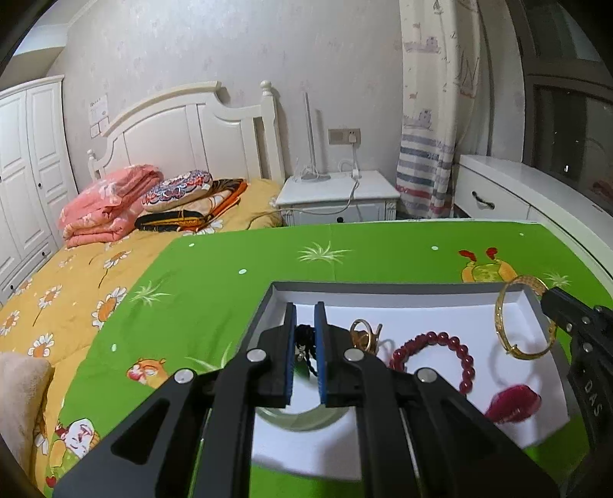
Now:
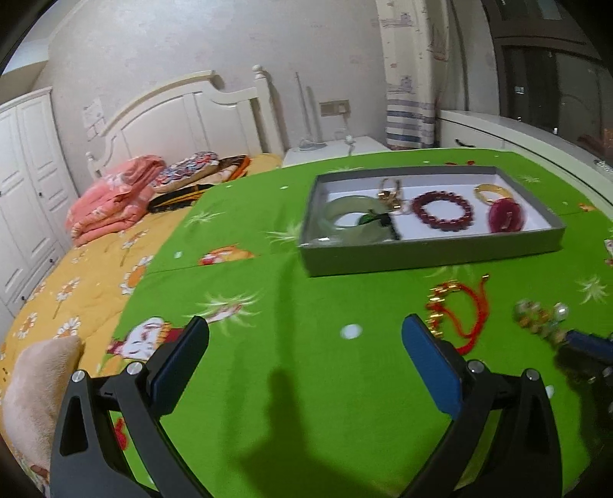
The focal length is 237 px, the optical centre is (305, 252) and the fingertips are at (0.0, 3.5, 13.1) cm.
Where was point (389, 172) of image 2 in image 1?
[375, 291]
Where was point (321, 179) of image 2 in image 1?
[278, 287]
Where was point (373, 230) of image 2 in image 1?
[317, 416]
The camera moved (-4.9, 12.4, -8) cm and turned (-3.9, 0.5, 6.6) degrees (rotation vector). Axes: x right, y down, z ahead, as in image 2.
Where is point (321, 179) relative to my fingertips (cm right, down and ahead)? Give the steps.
In image 1: (278, 287)
Lens distortion: small
Corrected for the turn = (278, 287) rotated by (3.9, -0.5, -6.6) degrees = (279, 274)
Disparity in y = 274 - 179 = 95 px
Pixels from centre = 274 - 252 = 22 px
Depth = (focal length · move down - pixels from centre · move ahead) / disparity = (237 · 12.4 - 22 · (-8)) / 95 = (2938.8 - (-176)) / 95 = 3114.8 / 95 = 32.8 cm
Right of the camera ≈ 2.3 cm
Down from the camera ≈ -10.3 cm
Offset = (right, down, depth) - fingertips = (2.3, -10.3, 32.8) - (0.0, 3.5, 13.1) = (2.3, -13.8, 19.7) cm
Between the fingers? no
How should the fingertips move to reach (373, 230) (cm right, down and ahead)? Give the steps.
In image 1: (317, 416)
Lens distortion: too large to triangulate
Estimated depth ≈ 21.7 cm
Right of the camera ≈ 6.4 cm
Down from the camera ≈ -2.0 cm
Offset = (right, down, depth) - fingertips = (6.4, -2.0, 21.7) - (0.0, 3.5, 13.1) = (6.4, -5.5, 8.6) cm
Between the fingers? no
